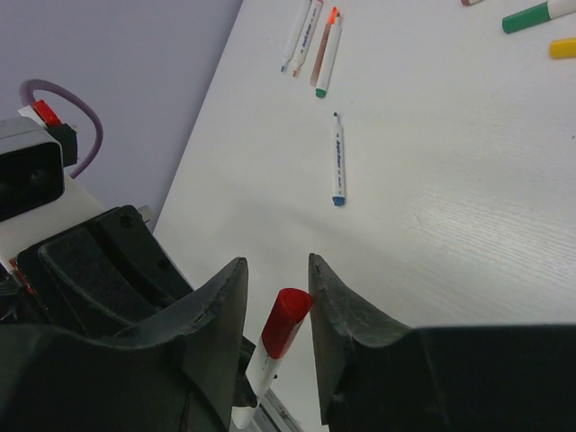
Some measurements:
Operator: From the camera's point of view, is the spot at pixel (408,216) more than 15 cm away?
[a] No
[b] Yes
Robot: [b] Yes
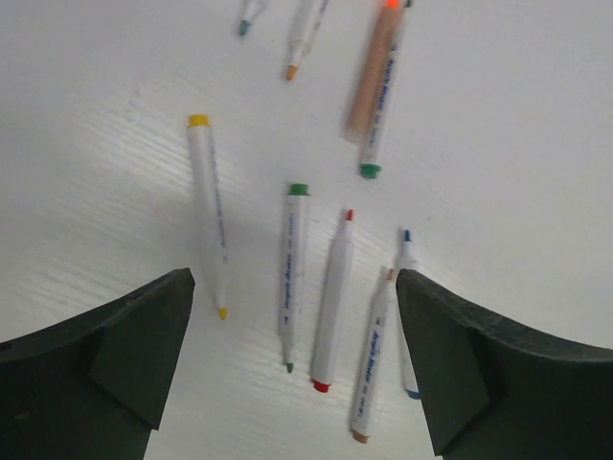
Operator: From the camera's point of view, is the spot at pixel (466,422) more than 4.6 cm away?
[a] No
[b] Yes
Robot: [b] Yes
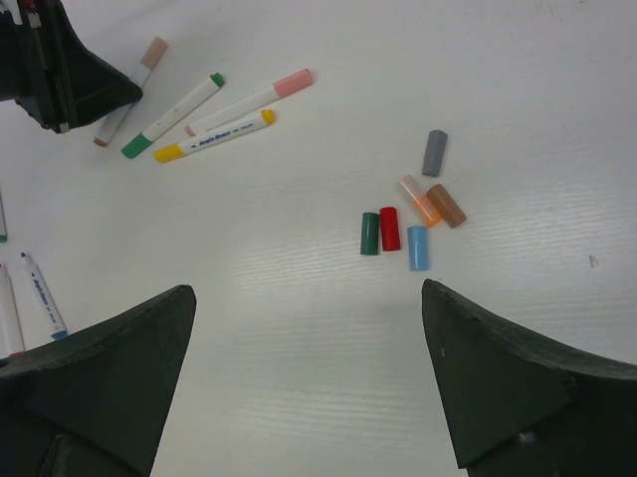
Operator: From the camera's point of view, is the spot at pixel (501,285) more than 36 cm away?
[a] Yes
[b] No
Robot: [b] No
